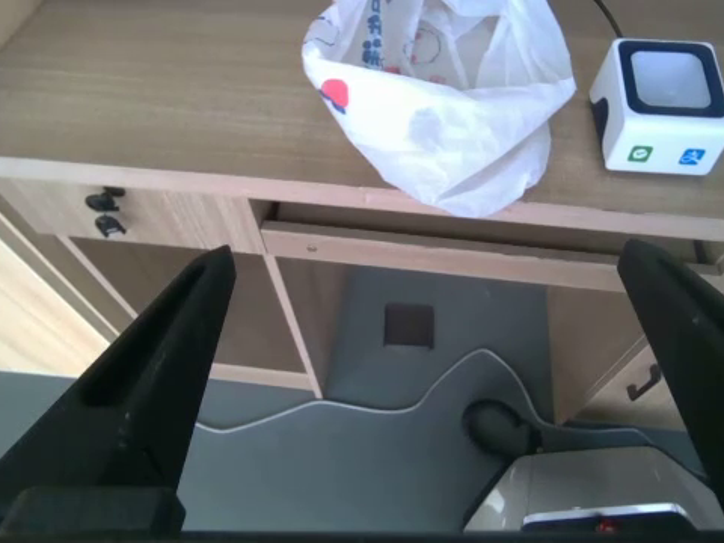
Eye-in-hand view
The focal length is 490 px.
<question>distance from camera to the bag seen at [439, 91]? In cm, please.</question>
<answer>38.9</answer>
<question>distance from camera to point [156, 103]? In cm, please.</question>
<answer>52.6</answer>
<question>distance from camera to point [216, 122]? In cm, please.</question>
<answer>50.8</answer>
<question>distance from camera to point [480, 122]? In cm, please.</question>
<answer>40.1</answer>
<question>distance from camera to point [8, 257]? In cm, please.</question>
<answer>65.1</answer>
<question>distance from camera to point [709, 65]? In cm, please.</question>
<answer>44.1</answer>
